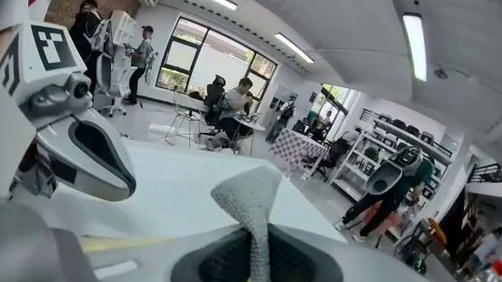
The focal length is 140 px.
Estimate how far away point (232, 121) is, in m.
2.16
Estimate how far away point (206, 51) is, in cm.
353.8
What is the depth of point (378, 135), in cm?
258.3
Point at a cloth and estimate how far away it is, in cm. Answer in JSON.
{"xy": [291, 146], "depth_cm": 243.6}
